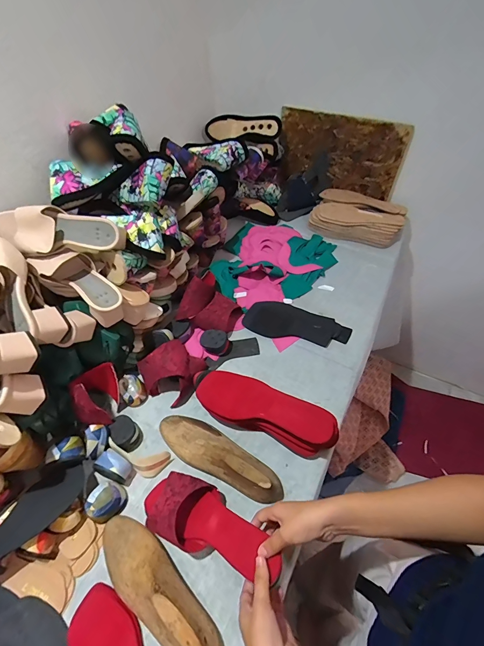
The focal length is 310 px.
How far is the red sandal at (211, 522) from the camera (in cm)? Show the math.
Endpoints: (145, 497), (281, 565)
Physical size ≈ 23.6 cm
Size in the image = sqrt((281 - 145)^2 + (565 - 497)^2) = 152 px
Depth = focal length * physical size / size in the image = 310 * 23.6 / 152 = 48.1 cm
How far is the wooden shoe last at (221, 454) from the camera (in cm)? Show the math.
Endpoints: (159, 423), (284, 494)
Physical size ≈ 24.9 cm
Size in the image = sqrt((284 - 159)^2 + (494 - 423)^2) = 144 px
Depth = focal length * physical size / size in the image = 310 * 24.9 / 144 = 53.6 cm
